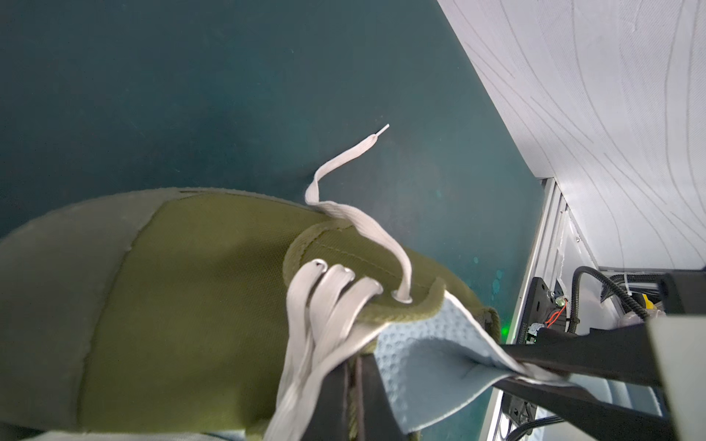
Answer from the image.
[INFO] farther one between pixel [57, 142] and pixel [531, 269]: pixel [531, 269]
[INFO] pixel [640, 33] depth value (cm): 29.9
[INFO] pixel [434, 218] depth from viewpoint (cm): 28.4
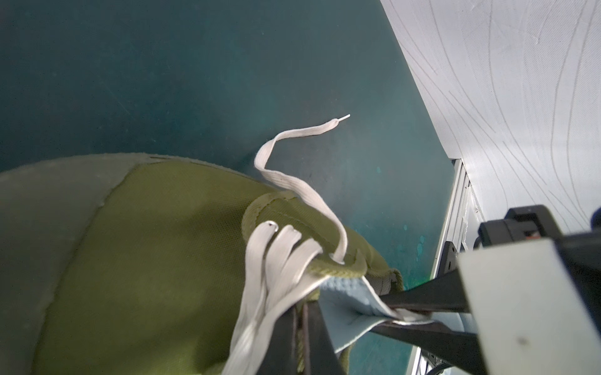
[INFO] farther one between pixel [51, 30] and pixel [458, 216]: pixel [458, 216]
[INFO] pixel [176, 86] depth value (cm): 14.4
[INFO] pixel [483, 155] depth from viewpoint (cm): 46.7
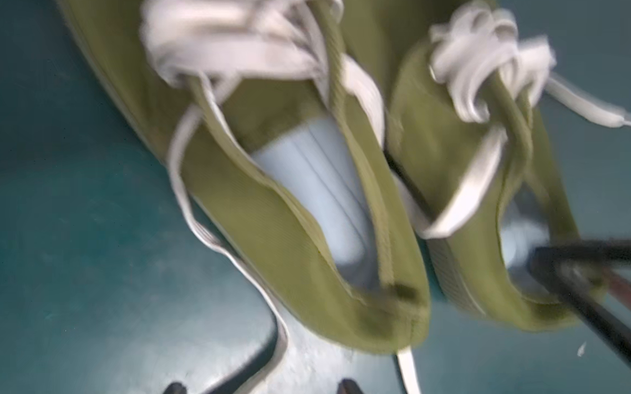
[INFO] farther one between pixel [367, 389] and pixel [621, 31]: pixel [621, 31]
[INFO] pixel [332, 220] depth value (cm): 16.5
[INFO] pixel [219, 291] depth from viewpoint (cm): 19.2
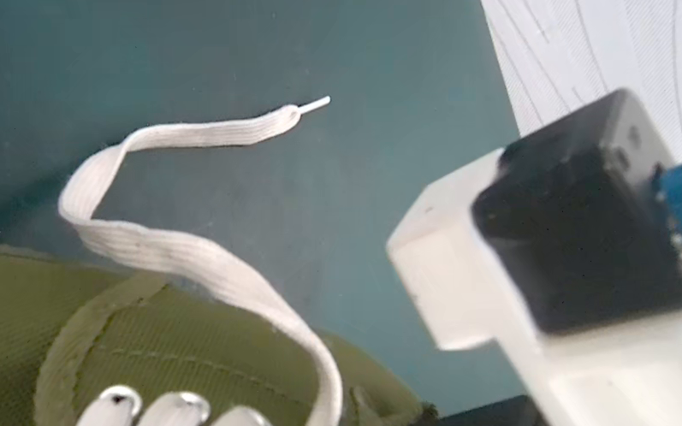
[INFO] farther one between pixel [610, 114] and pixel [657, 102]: pixel [657, 102]
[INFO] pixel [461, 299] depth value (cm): 11.8
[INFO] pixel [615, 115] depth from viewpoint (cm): 11.1
